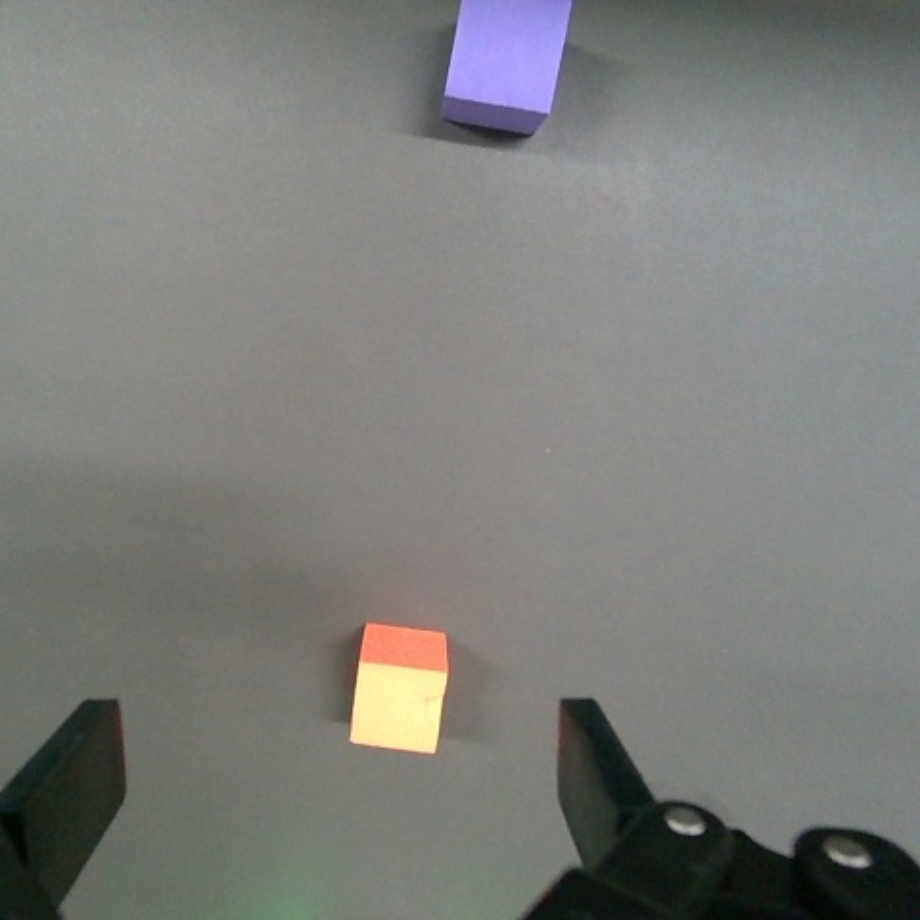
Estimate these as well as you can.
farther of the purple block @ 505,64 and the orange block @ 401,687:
orange block
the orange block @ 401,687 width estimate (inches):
2.4
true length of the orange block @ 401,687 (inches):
3.4
